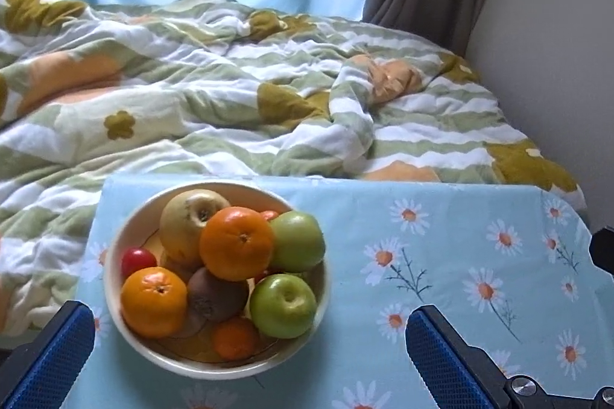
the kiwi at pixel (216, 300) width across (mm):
47
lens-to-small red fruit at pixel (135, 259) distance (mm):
317
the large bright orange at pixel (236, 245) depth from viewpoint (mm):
273
